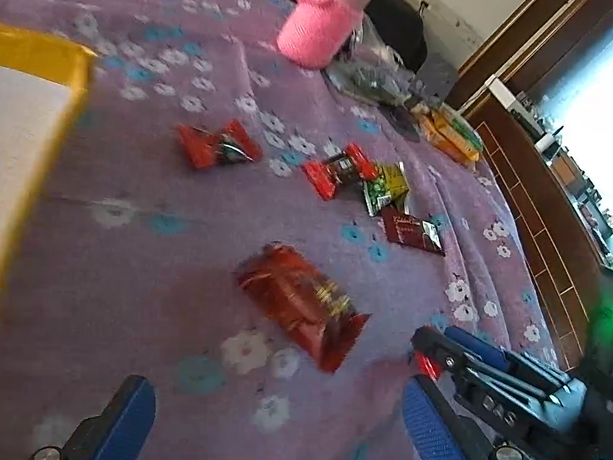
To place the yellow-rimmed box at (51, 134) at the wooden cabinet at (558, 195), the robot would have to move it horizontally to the right in the image.
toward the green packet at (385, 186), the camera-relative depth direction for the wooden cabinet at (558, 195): closer
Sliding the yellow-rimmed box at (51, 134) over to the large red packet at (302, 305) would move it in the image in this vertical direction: down.
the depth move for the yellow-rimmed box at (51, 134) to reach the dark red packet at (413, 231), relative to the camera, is farther
